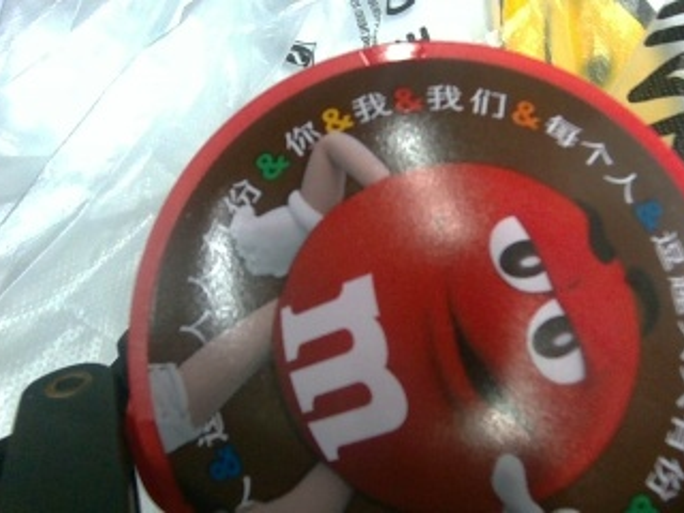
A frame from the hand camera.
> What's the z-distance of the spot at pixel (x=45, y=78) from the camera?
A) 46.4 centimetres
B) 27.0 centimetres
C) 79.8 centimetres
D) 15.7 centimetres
D) 15.7 centimetres
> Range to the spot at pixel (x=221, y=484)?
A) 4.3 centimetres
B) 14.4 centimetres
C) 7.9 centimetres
A) 4.3 centimetres
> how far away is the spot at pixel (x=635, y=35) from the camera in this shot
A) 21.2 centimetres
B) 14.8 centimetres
B) 14.8 centimetres
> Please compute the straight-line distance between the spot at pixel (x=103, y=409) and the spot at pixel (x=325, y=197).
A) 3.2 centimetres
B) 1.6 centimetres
A) 3.2 centimetres
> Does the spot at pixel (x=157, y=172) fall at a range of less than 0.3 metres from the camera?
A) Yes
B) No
A) Yes
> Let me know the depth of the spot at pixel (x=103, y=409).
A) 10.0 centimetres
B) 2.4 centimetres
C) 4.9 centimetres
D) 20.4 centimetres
C) 4.9 centimetres
